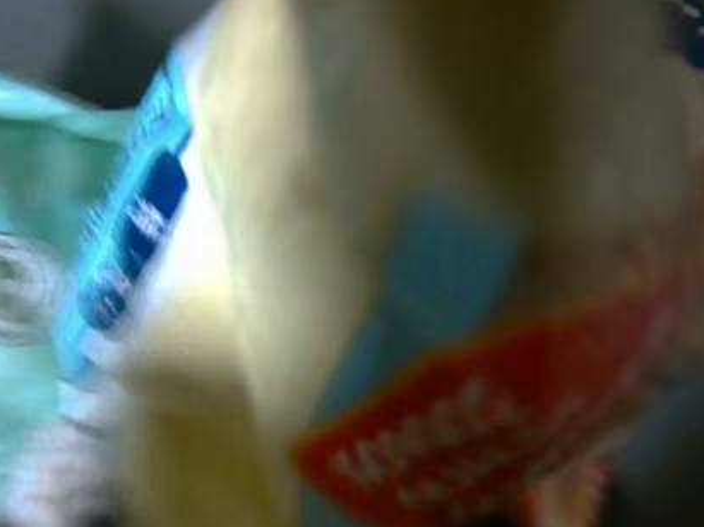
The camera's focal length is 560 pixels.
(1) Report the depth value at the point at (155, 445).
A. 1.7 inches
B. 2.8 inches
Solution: B.
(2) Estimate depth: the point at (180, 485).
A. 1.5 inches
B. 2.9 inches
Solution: B.
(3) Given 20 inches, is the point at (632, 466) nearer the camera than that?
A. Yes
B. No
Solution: A.
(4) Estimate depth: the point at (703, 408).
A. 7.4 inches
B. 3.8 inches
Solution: A.
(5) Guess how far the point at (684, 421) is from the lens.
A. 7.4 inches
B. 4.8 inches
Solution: A.
